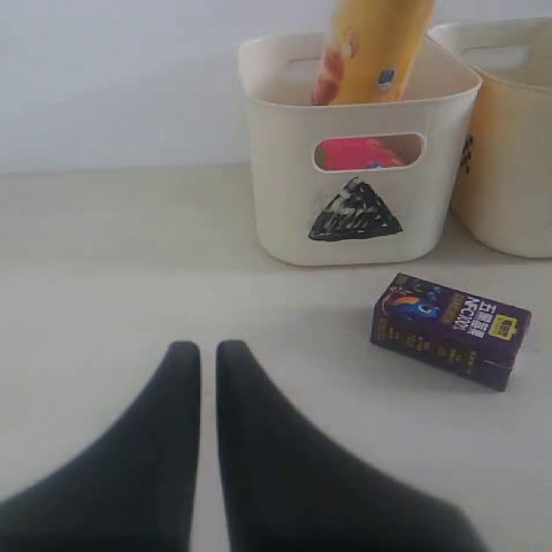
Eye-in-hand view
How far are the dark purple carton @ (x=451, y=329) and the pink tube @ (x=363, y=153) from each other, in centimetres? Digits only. 16.3
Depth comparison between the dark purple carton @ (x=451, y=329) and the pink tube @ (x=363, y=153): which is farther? pink tube
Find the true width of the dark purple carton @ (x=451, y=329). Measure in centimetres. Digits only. 5.6
